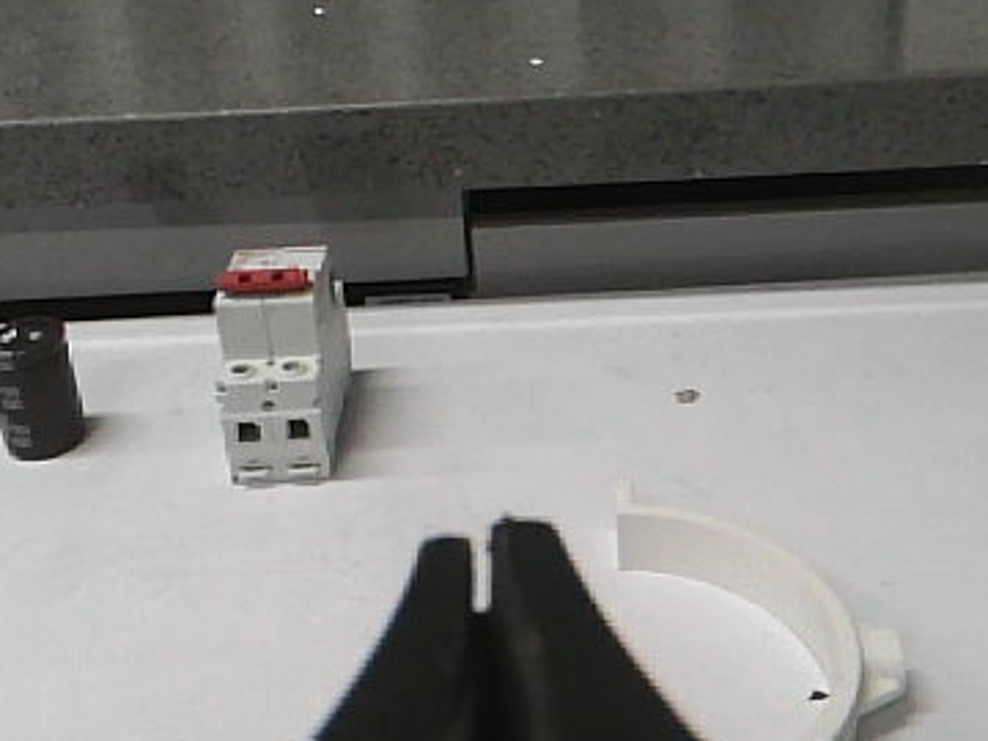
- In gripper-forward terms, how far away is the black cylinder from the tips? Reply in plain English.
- 0.347 m ahead.
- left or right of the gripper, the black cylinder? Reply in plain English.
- Left, as far as I can tell.
